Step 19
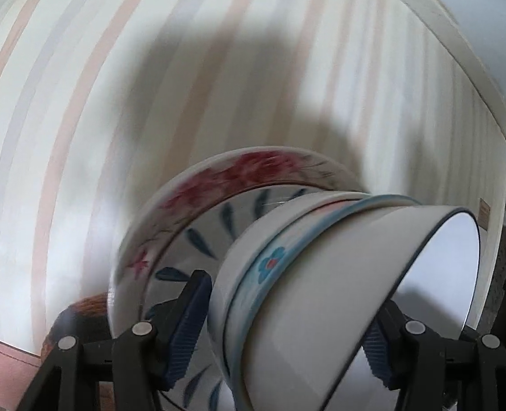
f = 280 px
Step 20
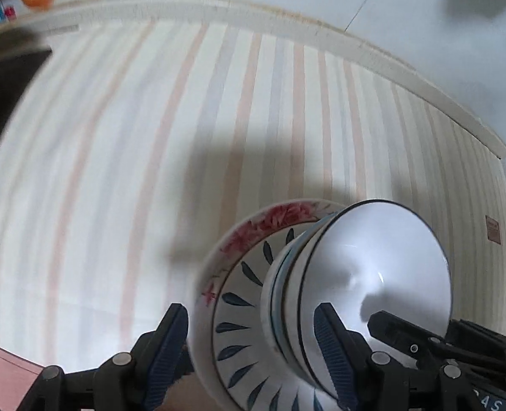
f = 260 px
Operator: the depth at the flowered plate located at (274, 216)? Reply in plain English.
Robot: Roughly 8.0in from the viewpoint.
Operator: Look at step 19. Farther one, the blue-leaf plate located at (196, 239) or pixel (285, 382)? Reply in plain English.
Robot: The blue-leaf plate located at (196, 239) sits farther back.
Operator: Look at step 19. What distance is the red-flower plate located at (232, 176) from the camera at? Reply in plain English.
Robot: Maybe 5.5in.
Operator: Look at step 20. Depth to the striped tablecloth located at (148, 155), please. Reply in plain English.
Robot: 9.4in, roughly.
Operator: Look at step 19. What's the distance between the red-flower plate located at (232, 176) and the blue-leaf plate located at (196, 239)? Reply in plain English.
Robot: ~1.4in
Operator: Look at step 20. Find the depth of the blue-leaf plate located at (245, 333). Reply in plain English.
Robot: That's 7.3in.
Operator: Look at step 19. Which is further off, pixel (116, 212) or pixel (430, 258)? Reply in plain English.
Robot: I'd go with pixel (116, 212).
